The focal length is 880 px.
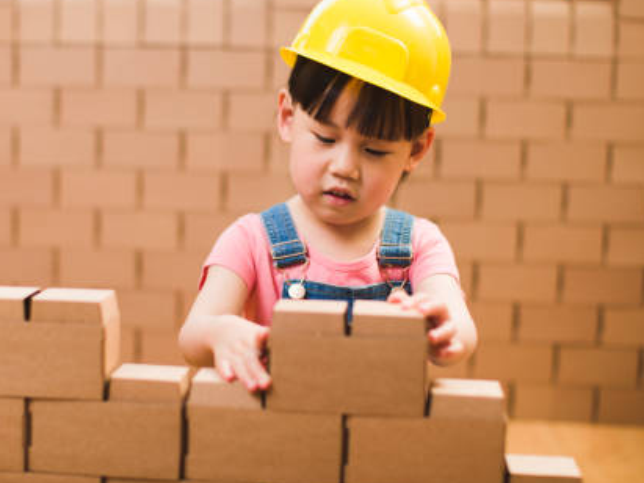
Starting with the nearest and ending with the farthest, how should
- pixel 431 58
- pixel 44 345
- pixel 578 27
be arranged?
pixel 44 345 → pixel 431 58 → pixel 578 27

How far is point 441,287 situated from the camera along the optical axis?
162 centimetres

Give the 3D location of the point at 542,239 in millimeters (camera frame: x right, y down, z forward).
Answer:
(798, -8, 3258)

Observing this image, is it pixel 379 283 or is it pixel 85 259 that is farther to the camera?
pixel 85 259

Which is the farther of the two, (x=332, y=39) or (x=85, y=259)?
(x=85, y=259)

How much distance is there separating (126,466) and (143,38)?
214 centimetres

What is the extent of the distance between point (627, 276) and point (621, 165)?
406mm

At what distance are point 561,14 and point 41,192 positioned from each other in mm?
1967

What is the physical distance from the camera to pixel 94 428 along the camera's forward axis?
130 centimetres

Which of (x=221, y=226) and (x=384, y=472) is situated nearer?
(x=384, y=472)

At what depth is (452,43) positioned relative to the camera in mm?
3147

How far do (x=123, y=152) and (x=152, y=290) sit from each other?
52 cm

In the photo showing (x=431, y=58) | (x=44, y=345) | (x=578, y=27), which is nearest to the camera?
(x=44, y=345)

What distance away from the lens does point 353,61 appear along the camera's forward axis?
4.88 feet

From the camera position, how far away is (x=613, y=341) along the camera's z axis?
3327mm

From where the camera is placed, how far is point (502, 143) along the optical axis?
3.21 metres

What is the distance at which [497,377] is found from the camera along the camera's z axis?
331 cm

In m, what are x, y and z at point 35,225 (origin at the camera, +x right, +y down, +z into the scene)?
(-1.06, -0.06, 3.21)

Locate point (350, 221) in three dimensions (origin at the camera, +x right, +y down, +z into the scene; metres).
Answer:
(0.05, -0.04, 1.66)

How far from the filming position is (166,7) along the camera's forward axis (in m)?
3.12

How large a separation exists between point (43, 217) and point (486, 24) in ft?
5.72

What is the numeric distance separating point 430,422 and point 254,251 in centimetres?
55

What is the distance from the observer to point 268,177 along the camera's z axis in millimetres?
3201
